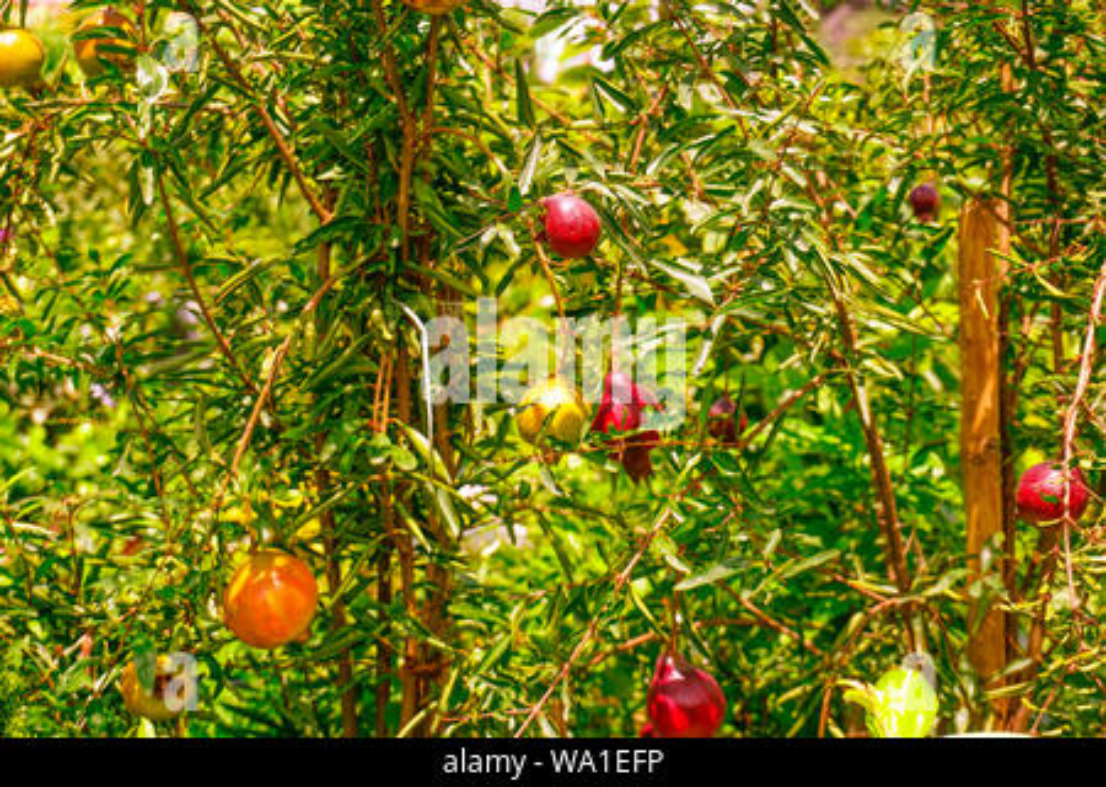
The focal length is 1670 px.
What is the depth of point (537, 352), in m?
1.212
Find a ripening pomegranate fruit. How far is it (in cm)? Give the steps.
Pixel: (271, 598)
Edge pixels: (244, 640), (296, 559)
Span in the image = √((296 − 244)² + (640 − 559)²) = 96 px
Real span ≈ 6.1 cm
Depth = focal length × real span / span in the image = 1670 × 6.1 / 96 = 106.1 cm
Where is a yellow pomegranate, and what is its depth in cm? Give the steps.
Pixel: (551, 411)
Edge pixels: (514, 416), (588, 409)
Span in the image = √((588 − 514)² + (416 − 409)²) = 74 px
Real span ≈ 5.1 cm
Depth = focal length × real span / span in the image = 1670 × 5.1 / 74 = 115.1 cm
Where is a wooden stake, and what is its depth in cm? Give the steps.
Pixel: (984, 416)
Edge pixels: (979, 200), (989, 687)
Span in the image = √((989 − 979)² + (687 − 200)²) = 487 px
Real span ≈ 41.5 cm
Depth = focal length × real span / span in the image = 1670 × 41.5 / 487 = 142.3 cm
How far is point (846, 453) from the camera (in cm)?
165.4
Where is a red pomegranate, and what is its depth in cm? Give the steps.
Pixel: (684, 702)
Edge pixels: (659, 657), (706, 736)
Span in the image = √((706 − 659)² + (736 − 657)²) = 92 px
Real span ≈ 6.2 cm
Depth = focal length × real span / span in the image = 1670 × 6.2 / 92 = 112.5 cm
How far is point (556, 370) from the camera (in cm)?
118.8
